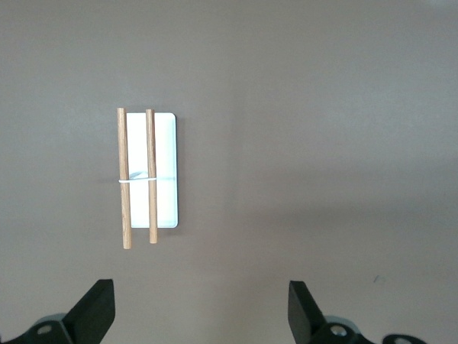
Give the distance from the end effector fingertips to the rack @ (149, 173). 402 millimeters.
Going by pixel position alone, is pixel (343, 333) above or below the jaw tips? Below.
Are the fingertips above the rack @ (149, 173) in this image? No.
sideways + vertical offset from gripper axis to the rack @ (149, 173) 119 millimeters left; 54 millimeters up.
